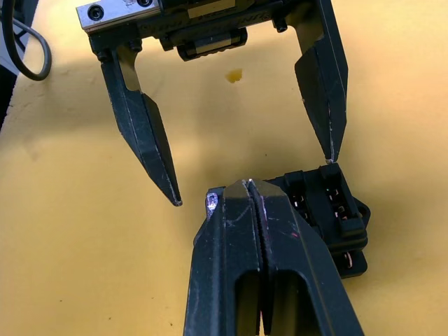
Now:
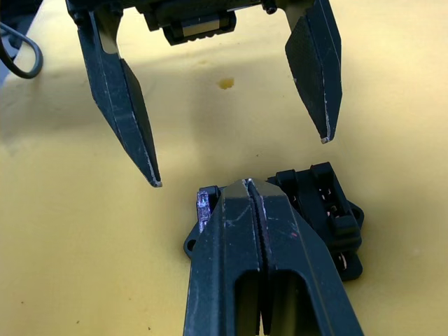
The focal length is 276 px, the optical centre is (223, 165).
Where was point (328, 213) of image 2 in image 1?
[336, 213]
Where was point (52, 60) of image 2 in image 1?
[61, 55]
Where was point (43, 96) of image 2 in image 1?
[55, 94]
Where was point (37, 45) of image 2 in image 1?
[44, 38]
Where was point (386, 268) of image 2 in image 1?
[389, 267]
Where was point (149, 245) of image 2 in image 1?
[166, 245]
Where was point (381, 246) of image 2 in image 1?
[386, 245]
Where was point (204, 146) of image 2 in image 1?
[214, 145]
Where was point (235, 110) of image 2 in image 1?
[243, 105]
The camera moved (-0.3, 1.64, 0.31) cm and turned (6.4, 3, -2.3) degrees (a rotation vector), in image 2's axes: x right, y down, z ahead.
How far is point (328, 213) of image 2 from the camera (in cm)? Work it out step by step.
In image 1: (336, 213)
Lens distortion: small
With the camera's turn undone = (336, 213) rotated by (-6.4, -3, 2.3) degrees = (320, 249)
Disparity in y = 249 − 213 = 36 px
Pixels from centre = 249 − 165 = 84 px
Depth = (focal length × move down − pixels from centre × move ahead) / disparity = (276 × 1.64 − 84 × 0.31) / 36 = (452.64 − 26.04) / 36 = 426.6 / 36 = 11.9 cm
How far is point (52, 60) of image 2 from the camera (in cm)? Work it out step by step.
In image 1: (61, 55)
Lens distortion: small
With the camera's turn undone = (61, 55) rotated by (-6.4, -3, 2.3) degrees = (52, 80)
Disparity in y = 80 − 60 = 20 px
Pixels from centre = 80 − 165 = -85 px
Depth = (focal length × move down − pixels from centre × move ahead) / disparity = (276 × 1.64 − (-85) × 0.31) / 20 = (452.64 − (-26.35)) / 20 = 478.99 / 20 = 23.9 cm
